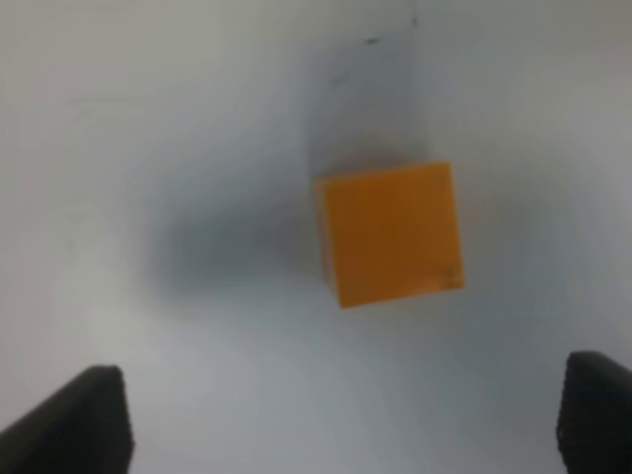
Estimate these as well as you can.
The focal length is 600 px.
Determine whether the surface at (x=422, y=248) is positioned farther from the camera than the surface at (x=224, y=206). Return a boolean. Answer: false
Depth of the surface at (x=157, y=280) from the viewer? In millimetres, please. Answer in a sentence. Answer: The surface at (x=157, y=280) lies at roughly 217mm from the camera.
Estimate the real-world distance between the surface at (x=591, y=46) and the surface at (x=276, y=126). In millimetres, please. Answer in a sentence. Answer: As the crow flies, the surface at (x=591, y=46) to the surface at (x=276, y=126) is 118mm.
What is the depth value of the surface at (x=591, y=46)? In millimetres, please. Answer in a sentence. Answer: The surface at (x=591, y=46) lies at roughly 222mm from the camera.
